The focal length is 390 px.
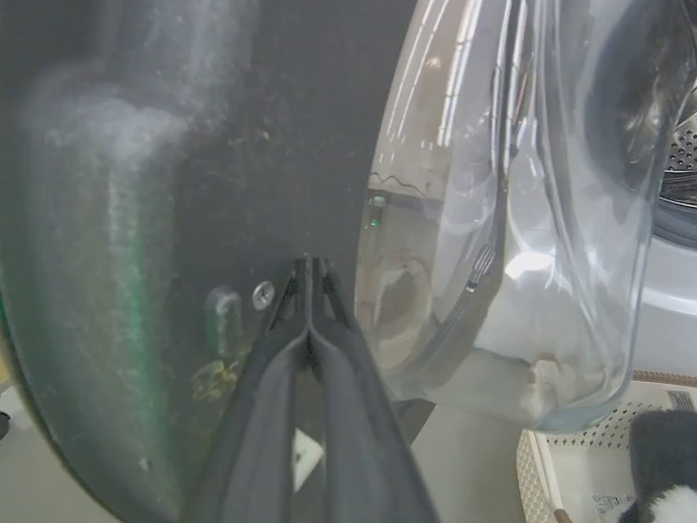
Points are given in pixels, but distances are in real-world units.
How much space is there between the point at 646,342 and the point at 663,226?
0.164 metres

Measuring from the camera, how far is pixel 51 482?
0.558 m

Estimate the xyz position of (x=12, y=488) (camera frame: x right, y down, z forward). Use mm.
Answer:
(-526, 359, 550)

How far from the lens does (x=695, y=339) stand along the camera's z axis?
19.67 inches

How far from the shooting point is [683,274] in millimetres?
481

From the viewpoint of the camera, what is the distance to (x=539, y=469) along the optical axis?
42.2 cm

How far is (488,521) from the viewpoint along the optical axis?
526 millimetres

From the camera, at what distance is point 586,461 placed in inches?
22.68

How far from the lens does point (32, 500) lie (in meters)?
0.537

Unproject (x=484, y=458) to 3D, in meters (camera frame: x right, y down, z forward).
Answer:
(0.200, 0.294, 0.593)

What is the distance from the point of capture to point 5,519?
51.4 cm

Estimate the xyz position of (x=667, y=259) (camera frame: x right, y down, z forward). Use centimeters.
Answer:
(38.4, -0.3, 48.0)

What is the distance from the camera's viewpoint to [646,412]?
20.60 inches

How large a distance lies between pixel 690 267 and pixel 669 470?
0.772 ft
